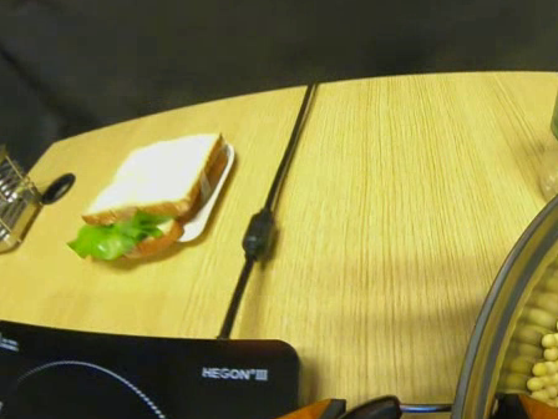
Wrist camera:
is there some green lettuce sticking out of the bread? yes, there is
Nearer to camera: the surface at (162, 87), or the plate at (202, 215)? plate at (202, 215)
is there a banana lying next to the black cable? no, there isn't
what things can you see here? a sandwich, cooktop, black cable, pot, wire basket and table
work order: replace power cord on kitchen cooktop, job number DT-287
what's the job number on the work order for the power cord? DT-287
